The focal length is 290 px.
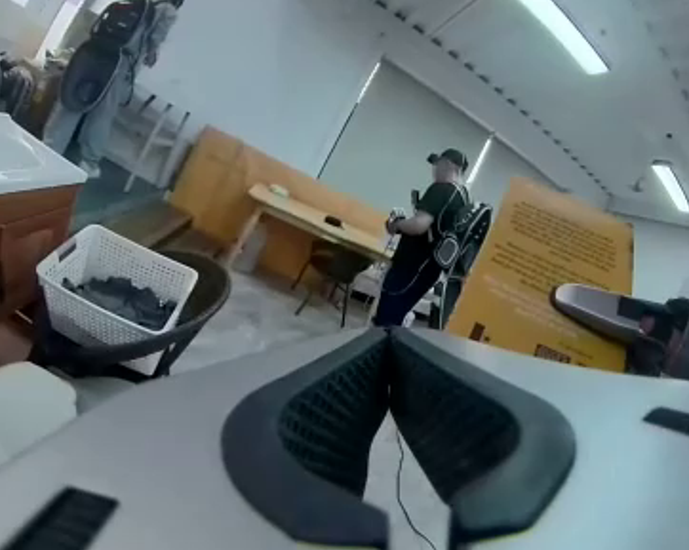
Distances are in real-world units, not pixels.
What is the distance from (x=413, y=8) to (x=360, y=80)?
93.7 centimetres

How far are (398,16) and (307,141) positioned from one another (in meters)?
1.70

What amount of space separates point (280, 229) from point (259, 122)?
107.6 centimetres

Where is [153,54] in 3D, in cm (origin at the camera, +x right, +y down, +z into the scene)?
(-138.5, -136.8, 142.1)

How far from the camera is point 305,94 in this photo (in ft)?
8.13

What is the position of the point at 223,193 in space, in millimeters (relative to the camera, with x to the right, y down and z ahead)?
(-1185, -736, 2648)

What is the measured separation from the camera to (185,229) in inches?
98.99

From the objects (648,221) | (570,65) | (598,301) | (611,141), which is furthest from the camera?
(648,221)

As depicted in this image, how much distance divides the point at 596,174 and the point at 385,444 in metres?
4.58

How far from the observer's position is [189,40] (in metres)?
2.02

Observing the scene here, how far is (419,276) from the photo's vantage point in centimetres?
182.3

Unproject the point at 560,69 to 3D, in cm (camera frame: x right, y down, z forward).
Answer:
(196.9, -176.1, 169.7)

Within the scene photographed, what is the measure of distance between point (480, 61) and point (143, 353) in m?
3.48

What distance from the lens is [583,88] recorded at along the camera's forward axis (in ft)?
5.74

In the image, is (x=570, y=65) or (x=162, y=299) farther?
(x=570, y=65)

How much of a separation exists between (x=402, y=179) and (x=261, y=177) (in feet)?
5.09

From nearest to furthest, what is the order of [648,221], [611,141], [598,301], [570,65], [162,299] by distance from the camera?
[598,301]
[162,299]
[570,65]
[611,141]
[648,221]

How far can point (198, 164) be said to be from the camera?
2496 mm

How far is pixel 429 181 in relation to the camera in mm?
3179

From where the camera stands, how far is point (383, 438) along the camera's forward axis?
1665 millimetres

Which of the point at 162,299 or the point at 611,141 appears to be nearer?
the point at 162,299

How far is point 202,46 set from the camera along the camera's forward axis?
2.08 metres

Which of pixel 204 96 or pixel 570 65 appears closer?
pixel 570 65
